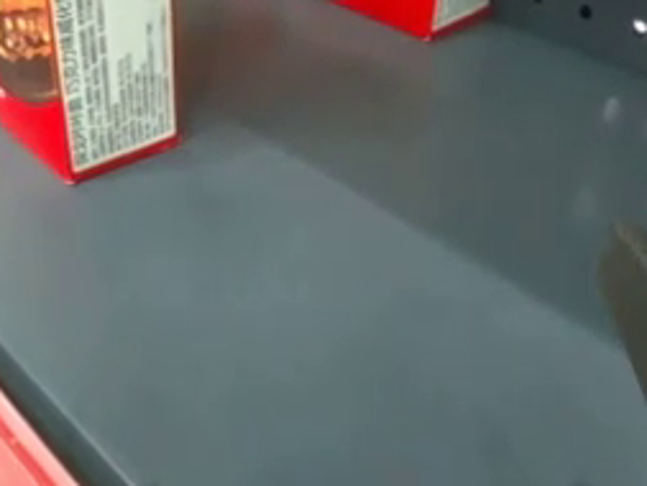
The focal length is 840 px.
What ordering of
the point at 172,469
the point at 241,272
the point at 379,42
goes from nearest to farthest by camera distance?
the point at 172,469 → the point at 241,272 → the point at 379,42

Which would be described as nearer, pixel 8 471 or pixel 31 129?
pixel 8 471

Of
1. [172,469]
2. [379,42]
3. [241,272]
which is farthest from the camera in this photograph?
[379,42]

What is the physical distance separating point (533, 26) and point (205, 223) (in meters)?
0.217

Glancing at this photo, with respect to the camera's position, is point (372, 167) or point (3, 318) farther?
point (372, 167)

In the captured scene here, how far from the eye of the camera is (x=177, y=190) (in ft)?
0.938

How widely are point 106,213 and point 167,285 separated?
44 millimetres

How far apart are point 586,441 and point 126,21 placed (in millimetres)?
190

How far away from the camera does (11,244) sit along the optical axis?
25.8cm

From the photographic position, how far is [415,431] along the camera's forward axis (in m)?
0.211

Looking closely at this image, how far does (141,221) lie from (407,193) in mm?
91

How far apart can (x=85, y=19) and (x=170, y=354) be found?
116 mm

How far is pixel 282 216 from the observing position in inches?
10.95

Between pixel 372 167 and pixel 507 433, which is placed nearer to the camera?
pixel 507 433

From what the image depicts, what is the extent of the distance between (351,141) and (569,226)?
8.6 cm

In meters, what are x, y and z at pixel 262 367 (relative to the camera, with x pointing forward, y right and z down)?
(0.222, -0.017, 0.033)

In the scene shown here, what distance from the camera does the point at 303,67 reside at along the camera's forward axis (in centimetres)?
37.2

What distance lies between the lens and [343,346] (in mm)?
230

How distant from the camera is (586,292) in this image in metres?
0.255

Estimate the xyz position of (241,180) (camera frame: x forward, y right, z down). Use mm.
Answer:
(295, -30, -22)

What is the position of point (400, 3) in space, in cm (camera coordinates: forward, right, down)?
(40.5, 3.5, -11.3)

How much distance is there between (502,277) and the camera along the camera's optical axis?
256 millimetres

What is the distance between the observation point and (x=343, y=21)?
1.363 ft
